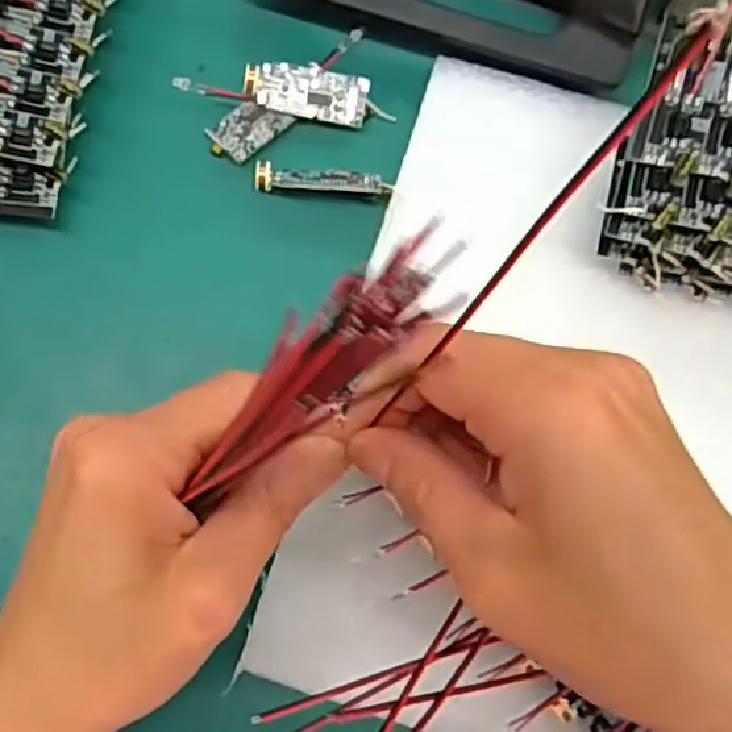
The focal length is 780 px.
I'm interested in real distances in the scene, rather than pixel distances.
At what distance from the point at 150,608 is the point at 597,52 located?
238mm

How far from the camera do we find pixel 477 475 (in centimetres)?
17.2

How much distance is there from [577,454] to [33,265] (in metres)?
0.20

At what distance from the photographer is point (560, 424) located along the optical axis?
149mm

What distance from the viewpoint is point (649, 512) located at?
0.491 ft

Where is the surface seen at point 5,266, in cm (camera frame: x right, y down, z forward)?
(-12.7, -3.4, 26.0)

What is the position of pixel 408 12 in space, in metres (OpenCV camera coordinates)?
(0.012, -0.123, 0.287)

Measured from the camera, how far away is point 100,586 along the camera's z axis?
0.16m

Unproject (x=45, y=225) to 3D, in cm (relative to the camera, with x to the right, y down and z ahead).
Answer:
(-11.4, -4.9, 26.5)

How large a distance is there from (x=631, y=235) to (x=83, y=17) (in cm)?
19.3

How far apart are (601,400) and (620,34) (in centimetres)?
18.4

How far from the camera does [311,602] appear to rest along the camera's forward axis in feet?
0.79

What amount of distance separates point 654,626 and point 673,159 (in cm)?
14.9

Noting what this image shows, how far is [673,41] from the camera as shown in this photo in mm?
246

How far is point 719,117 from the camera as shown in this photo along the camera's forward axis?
0.811 ft

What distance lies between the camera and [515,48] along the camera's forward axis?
289 mm

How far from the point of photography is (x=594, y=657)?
15.2 centimetres

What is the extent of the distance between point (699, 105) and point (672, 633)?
162 mm
